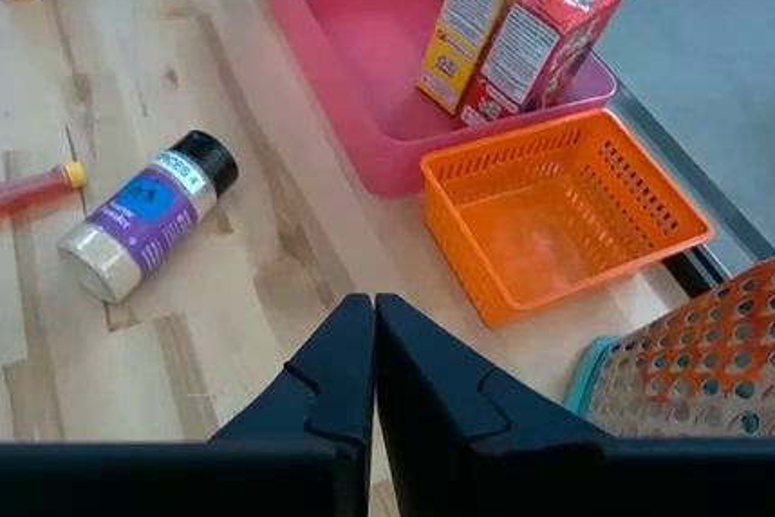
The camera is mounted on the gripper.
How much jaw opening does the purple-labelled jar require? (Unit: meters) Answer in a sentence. The width of the purple-labelled jar is 0.04 meters.
